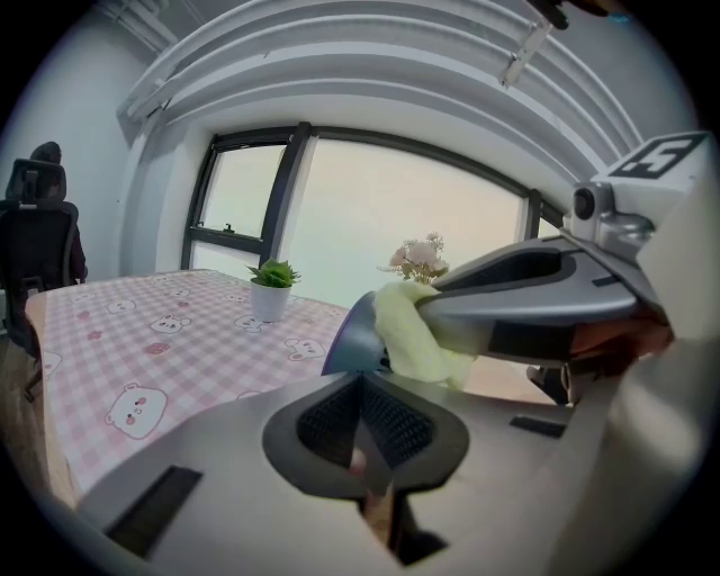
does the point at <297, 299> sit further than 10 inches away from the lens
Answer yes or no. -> yes
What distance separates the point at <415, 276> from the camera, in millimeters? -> 469 millimeters
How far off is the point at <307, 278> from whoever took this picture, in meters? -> 1.10 meters
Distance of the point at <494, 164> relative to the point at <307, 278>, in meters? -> 1.46 meters
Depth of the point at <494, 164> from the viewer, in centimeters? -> 78 centimeters
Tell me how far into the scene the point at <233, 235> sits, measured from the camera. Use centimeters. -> 107 centimeters
